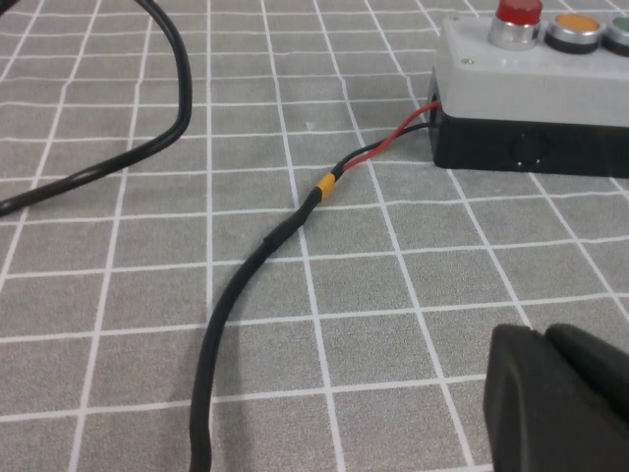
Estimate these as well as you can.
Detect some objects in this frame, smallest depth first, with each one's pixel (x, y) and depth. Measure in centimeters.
- black cable: [200, 439]; 22.4 cm
- black cable: [128, 158]; 30.9 cm

